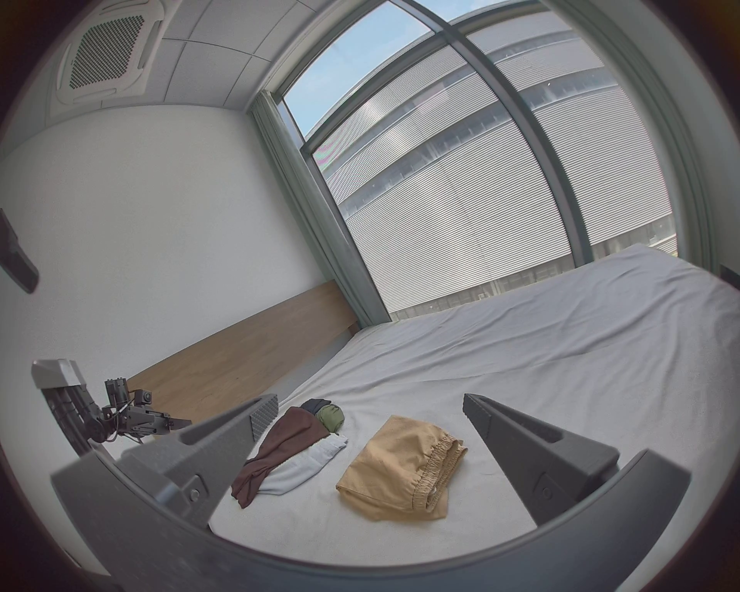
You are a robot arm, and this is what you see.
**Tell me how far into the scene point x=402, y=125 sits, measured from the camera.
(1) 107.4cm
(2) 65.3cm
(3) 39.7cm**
1

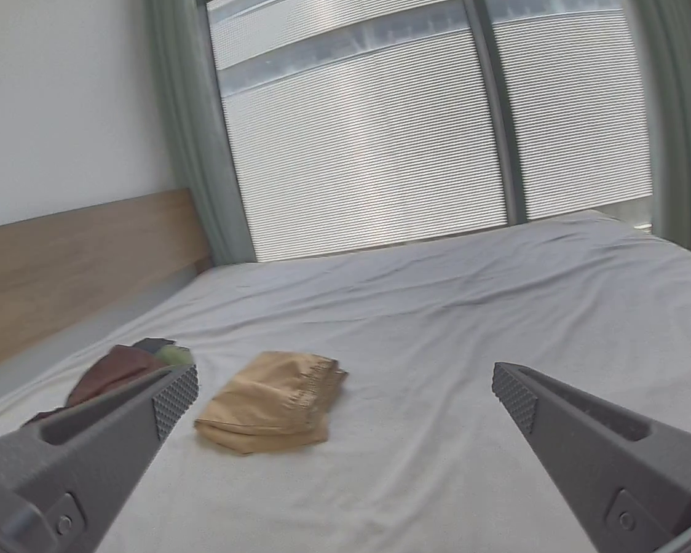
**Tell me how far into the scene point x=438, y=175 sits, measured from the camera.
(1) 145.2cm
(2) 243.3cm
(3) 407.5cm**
1

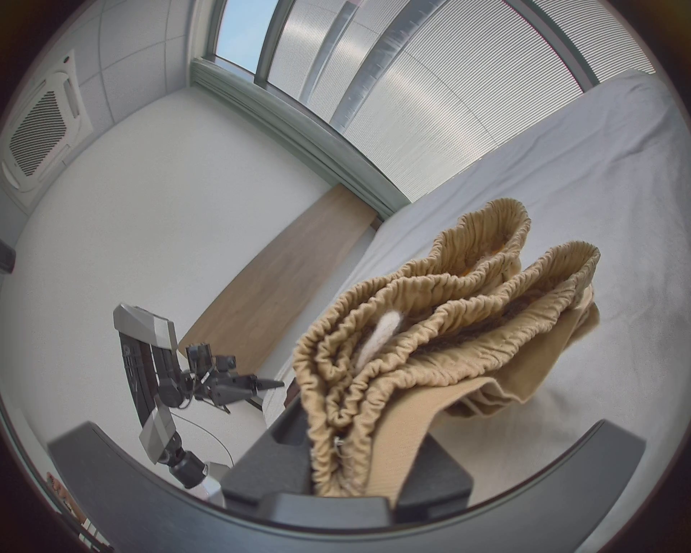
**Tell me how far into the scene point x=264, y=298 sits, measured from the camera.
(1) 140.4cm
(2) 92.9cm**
2

